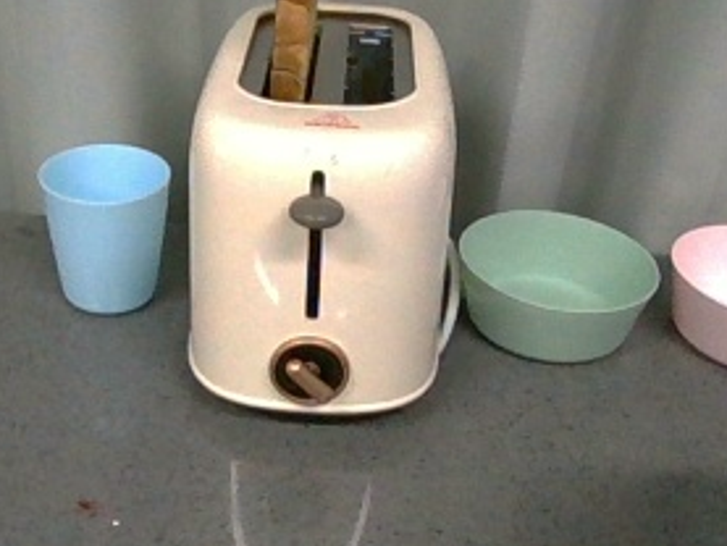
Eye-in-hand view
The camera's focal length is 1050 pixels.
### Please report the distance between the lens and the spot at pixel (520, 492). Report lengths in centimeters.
52.5 cm

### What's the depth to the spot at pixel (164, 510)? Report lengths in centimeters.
49.1 cm

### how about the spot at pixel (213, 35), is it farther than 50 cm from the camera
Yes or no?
yes

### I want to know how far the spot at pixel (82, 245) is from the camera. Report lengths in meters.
0.601 m

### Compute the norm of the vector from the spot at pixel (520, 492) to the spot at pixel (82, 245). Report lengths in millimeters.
282 mm

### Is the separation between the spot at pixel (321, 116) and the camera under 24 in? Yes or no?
yes

